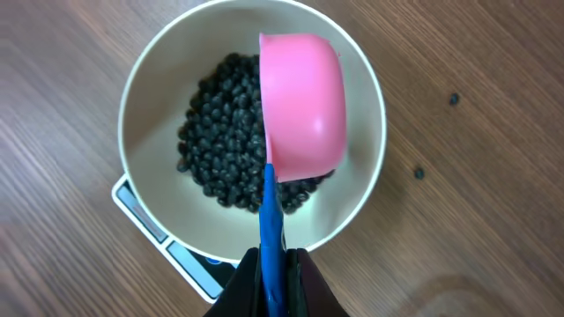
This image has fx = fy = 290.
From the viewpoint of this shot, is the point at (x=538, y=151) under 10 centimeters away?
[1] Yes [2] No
[2]
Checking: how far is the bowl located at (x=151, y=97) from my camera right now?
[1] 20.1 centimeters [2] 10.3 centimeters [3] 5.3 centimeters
[1]
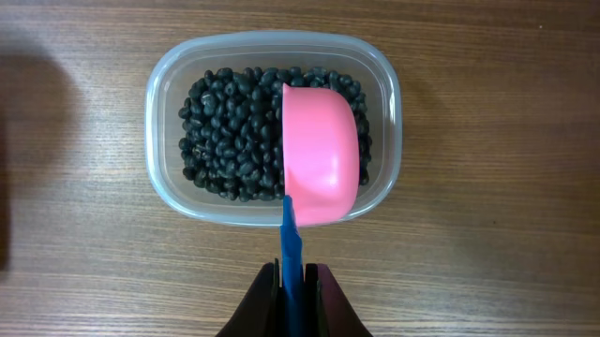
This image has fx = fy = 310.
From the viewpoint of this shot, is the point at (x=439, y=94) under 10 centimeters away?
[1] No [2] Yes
[1]
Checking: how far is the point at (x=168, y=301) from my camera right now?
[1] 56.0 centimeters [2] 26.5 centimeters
[2]
